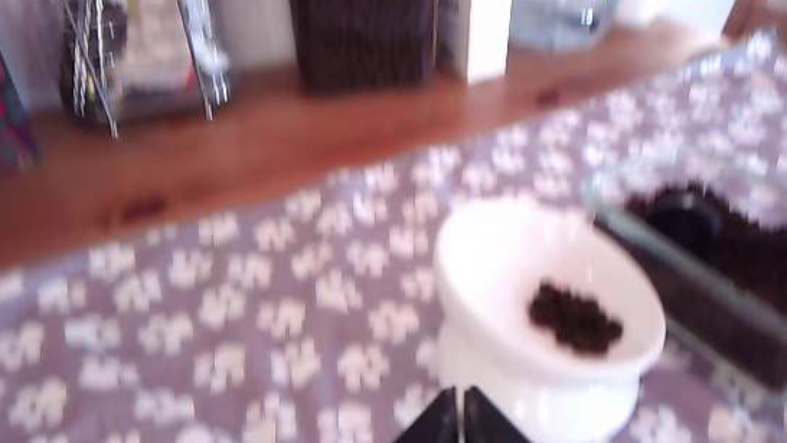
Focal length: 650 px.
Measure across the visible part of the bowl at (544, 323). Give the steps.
True span ~ 11.3 cm
Opposite edges: (436, 270), (647, 370)
Span in the image = sqrt((647 - 436)**2 + (370 - 270)**2) = 233 px
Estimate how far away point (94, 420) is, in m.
0.352
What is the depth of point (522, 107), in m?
0.667
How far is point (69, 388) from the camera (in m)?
0.370
